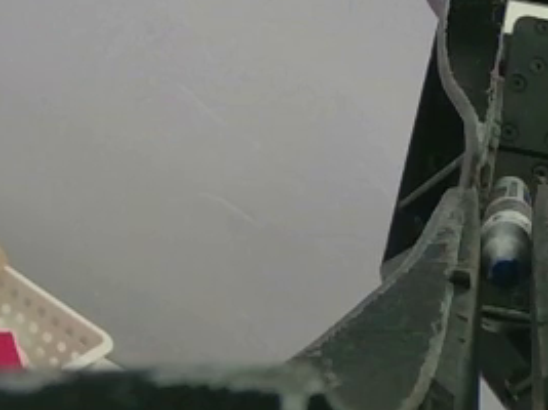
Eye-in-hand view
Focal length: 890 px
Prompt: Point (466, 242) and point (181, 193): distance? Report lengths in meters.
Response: 0.840 metres

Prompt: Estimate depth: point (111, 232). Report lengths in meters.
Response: 0.985 metres

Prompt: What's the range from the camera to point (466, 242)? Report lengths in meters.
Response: 0.114 metres

